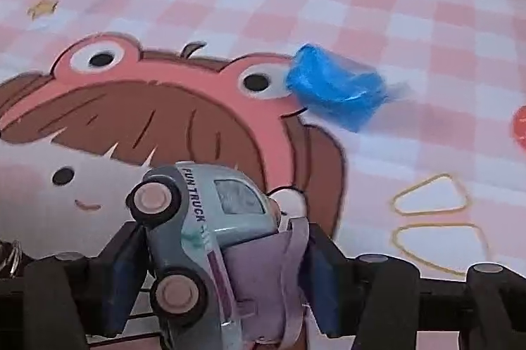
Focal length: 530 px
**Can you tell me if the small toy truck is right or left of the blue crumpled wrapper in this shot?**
Left

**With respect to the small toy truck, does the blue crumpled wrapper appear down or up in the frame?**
Up

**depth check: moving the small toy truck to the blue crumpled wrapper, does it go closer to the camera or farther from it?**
Farther

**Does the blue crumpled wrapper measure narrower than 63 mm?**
Yep

